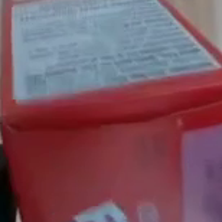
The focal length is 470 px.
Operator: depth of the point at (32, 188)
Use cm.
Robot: Depth: 8.0 centimeters.
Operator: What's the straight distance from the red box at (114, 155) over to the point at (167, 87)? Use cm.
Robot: Close to 1.4 centimeters.
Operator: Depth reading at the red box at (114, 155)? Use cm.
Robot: I'd estimate 8.0 centimeters.
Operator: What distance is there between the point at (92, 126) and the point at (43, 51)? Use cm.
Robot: Straight line: 2.6 centimeters.
